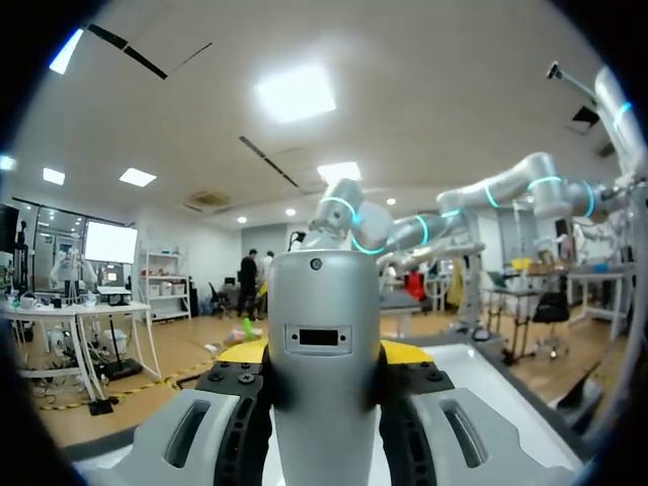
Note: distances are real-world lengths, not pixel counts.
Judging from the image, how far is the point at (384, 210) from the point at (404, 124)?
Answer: 2.17 m.
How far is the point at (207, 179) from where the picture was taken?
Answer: 3.06 m.
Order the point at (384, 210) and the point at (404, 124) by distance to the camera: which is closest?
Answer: The point at (384, 210).
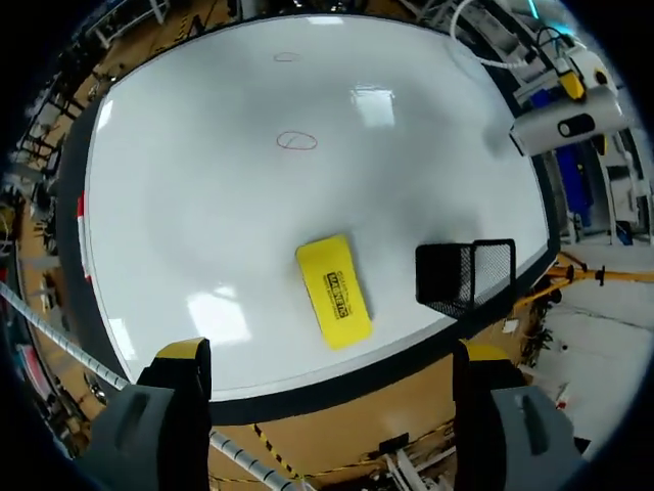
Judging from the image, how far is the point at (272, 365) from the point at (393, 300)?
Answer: 0.16 m.
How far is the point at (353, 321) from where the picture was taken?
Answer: 0.20 m.
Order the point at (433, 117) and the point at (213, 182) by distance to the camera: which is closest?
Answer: The point at (213, 182).
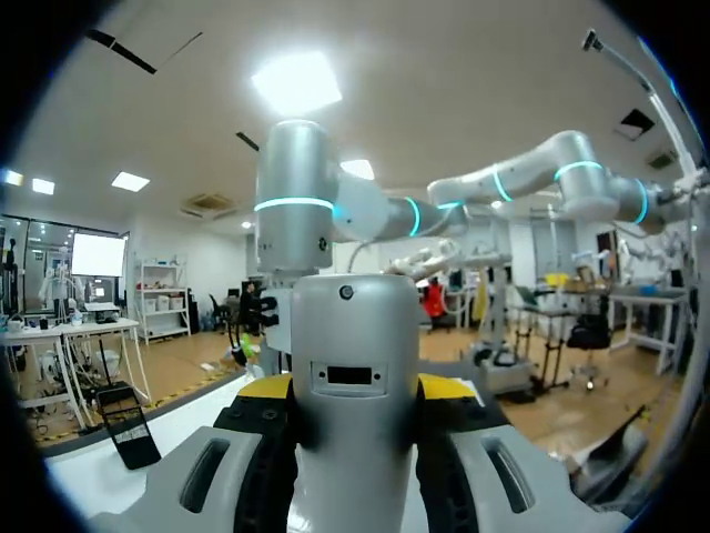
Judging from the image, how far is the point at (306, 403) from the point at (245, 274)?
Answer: 6.42 m.
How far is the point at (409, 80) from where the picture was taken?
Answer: 1.43 m.
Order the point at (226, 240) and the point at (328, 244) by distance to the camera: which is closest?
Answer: The point at (328, 244).
